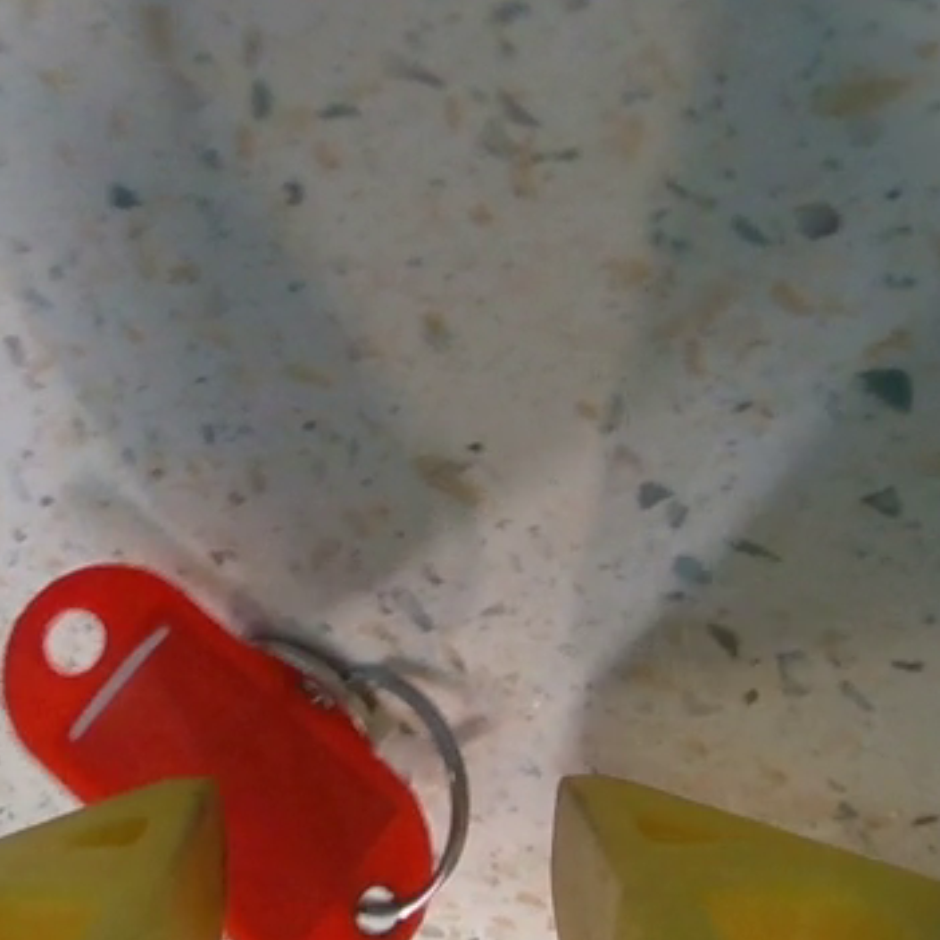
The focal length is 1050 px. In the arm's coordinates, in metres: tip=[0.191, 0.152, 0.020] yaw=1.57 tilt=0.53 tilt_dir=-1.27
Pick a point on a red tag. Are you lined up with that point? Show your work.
Red tag: pixel (183, 700)
Where the gripper would land: (426, 772)
Offset right in the image ≈ -0.023 m
Offset up in the image ≈ 0.003 m
Image right, in the arm's axes = (cos(yaw), sin(yaw)) = (cos(1.57), sin(1.57)) = (0.001, 1.000)
Image up, in the arm's axes = (-sin(yaw), cos(yaw)) = (-1.000, 0.001)
Move = offset right · image right + offset up · image up = -0.023 · (0.001, 1.000) + 0.003 · (-1.000, 0.001) = (-0.003, -0.023) m
Target = tip + move = (0.191, 0.152) + (-0.003, -0.023) = (0.188, 0.129) m
Length of the move = √((-0.003)² + (-0.023)²) = 0.023 m
Lined up (within 0.02 m)? 0.023 ≥ 0.02, so no
